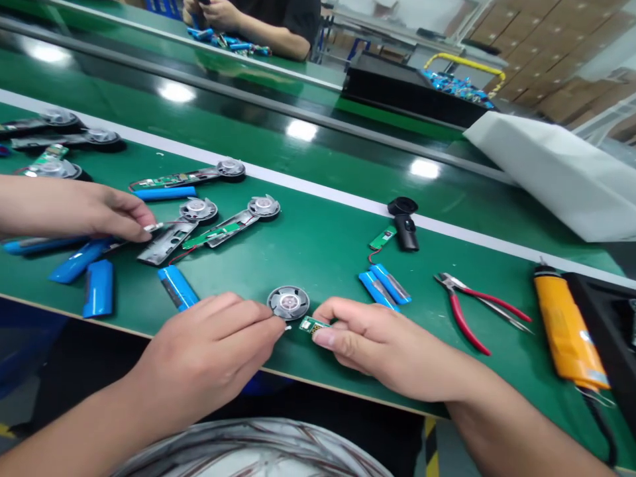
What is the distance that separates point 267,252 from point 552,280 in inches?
16.69

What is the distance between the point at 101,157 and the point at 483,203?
0.900 m

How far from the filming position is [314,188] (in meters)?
0.352

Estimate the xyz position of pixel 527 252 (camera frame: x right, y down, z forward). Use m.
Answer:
(0.367, 0.032, 0.393)

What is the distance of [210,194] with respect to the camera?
0.291m

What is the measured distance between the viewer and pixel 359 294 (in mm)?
262

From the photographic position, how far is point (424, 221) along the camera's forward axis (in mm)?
370

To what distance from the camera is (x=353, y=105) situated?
682 millimetres

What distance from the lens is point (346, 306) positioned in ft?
0.604

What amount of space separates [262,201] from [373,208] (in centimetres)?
18.8

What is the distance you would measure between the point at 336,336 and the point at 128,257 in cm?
23.1

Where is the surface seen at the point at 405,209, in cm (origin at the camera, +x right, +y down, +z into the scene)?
(14.2, -6.4, 34.9)

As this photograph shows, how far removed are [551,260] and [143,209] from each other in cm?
61.3

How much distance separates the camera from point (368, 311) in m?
0.177

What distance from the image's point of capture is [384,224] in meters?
0.342

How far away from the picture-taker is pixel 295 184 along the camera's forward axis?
1.137 ft

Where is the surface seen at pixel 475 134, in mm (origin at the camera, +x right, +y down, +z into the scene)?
(473, -415, 649)
